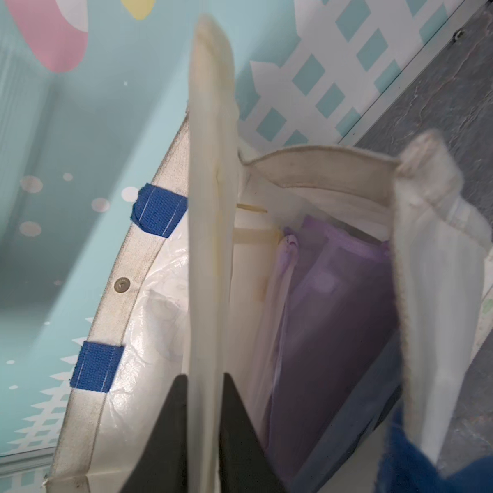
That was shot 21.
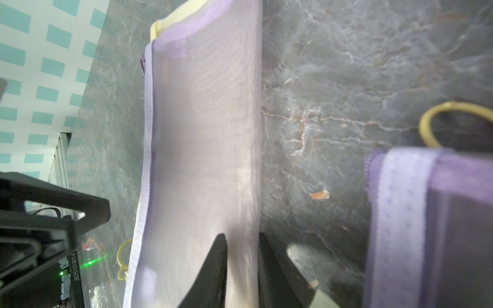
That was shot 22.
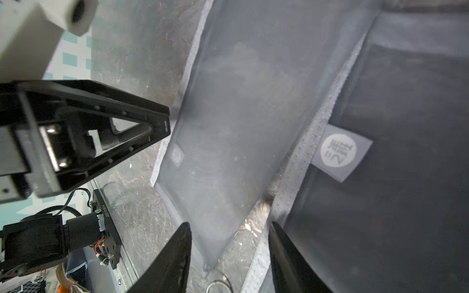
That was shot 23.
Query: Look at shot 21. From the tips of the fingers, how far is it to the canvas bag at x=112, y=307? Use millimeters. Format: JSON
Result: {"estimate_mm": 171}
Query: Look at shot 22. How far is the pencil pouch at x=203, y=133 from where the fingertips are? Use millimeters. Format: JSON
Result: {"estimate_mm": 70}
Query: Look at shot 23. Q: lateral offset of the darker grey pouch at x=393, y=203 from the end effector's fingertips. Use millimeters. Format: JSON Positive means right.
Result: {"right_mm": 71}
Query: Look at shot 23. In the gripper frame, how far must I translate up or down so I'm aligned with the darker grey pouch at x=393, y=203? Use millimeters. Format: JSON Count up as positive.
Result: {"up_mm": 33}
